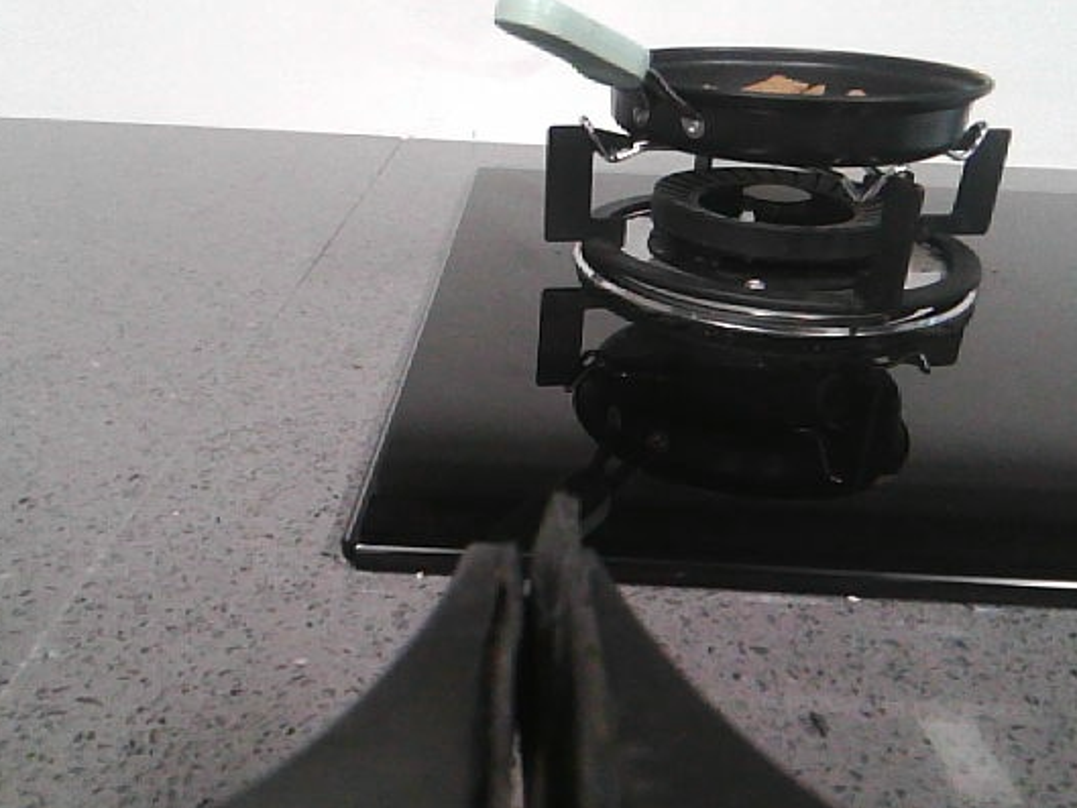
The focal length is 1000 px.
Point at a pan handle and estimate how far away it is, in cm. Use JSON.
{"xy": [613, 60], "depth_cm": 34.6}
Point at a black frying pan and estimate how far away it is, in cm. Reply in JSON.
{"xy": [886, 110], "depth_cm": 36.0}
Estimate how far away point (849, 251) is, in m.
0.403
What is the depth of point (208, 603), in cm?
23.7
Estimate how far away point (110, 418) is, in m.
0.318
